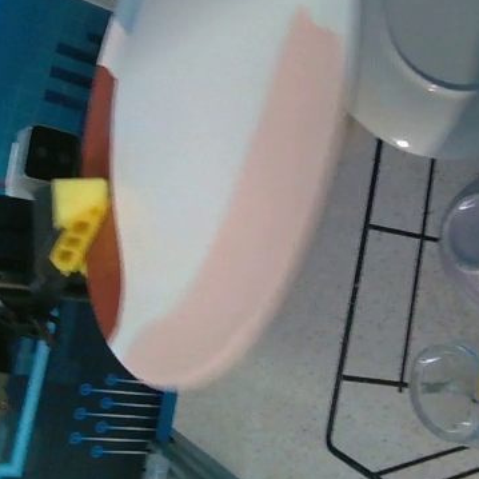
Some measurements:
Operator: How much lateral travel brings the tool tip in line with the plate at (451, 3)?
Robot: right: 17.2 cm
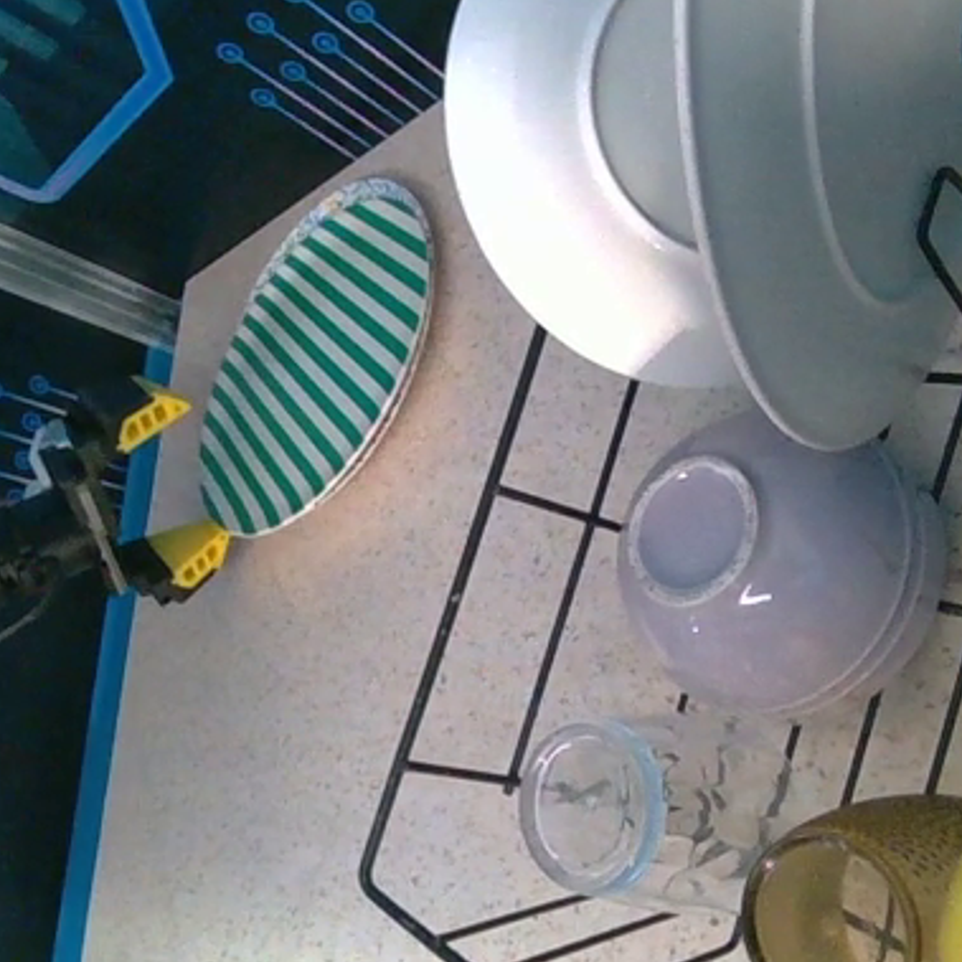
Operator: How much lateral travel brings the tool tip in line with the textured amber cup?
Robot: right: 11.3 cm
